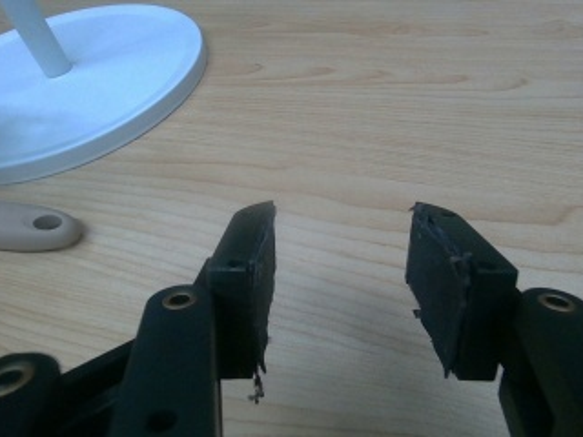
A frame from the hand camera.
### Let me know the depth of the surface at [274, 392].
Around 13.7 centimeters.

### Let me know the depth of the surface at [195, 46].
Around 28.1 centimeters.

### Let me know the depth of the surface at [99, 119].
Around 24.1 centimeters.

### Let me know the depth of the surface at [183, 295].
Around 7.4 centimeters.

### Let me know the depth of the surface at [31, 144].
Around 23.4 centimeters.

### Let me know the depth of the surface at [301, 28].
Around 30.5 centimeters.

